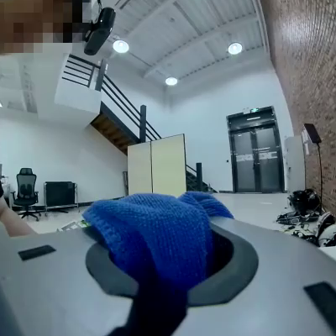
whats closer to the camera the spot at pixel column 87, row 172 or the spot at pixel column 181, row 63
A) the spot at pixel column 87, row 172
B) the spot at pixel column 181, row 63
A
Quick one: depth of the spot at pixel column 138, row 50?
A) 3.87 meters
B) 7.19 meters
A
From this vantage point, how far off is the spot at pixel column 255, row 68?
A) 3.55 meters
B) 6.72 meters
A
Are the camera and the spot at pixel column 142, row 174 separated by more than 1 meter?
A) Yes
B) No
A
